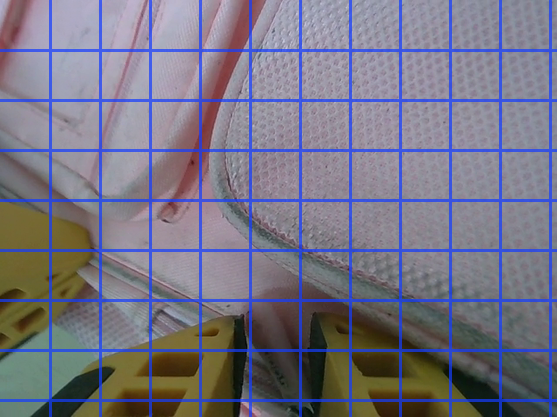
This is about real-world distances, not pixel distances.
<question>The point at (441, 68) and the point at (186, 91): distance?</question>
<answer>Just about 0.069 meters.</answer>
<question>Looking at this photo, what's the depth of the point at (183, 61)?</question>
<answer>0.104 meters.</answer>
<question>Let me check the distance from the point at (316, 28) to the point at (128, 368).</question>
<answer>Roughly 0.085 meters.</answer>
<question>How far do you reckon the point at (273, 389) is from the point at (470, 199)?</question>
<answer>About 0.071 meters, straight-line.</answer>
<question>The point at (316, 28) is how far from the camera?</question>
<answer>Close to 0.083 meters.</answer>
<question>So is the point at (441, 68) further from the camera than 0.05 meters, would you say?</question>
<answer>Yes.</answer>
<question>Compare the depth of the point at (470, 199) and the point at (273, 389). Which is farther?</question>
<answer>That's the point at (273, 389).</answer>
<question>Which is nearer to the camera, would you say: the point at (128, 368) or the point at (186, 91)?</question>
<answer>The point at (128, 368) is closer to the camera.</answer>
